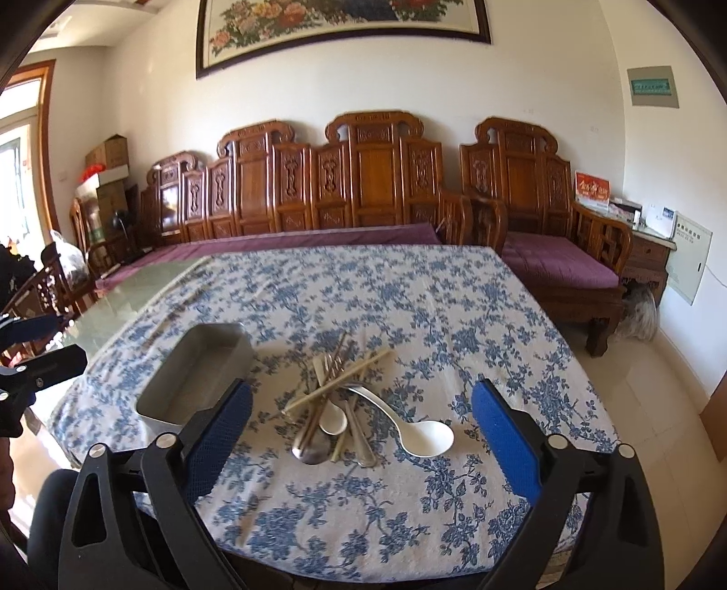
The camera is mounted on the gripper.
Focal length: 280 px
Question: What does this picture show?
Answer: A gripper's two jaws reach over a table with a flowered cloth, a pile of utensils and a grey container, with carved wooden seating behind.

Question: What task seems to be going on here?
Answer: It looks like the utensils are being sorted or put away into the container.

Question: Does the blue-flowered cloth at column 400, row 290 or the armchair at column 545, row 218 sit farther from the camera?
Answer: The armchair

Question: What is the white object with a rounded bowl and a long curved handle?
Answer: It is a large white spoon.

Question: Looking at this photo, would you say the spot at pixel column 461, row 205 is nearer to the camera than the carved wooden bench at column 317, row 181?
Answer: Yes

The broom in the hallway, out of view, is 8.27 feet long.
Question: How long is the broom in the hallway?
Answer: The broom in the hallway is 8.27 feet long.

